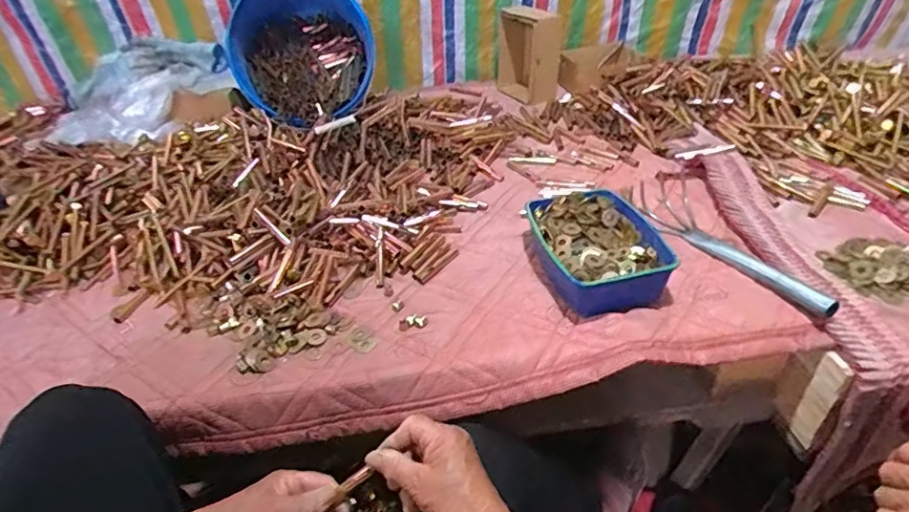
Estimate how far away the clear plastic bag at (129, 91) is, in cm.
110.5
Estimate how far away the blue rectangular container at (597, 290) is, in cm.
73.7
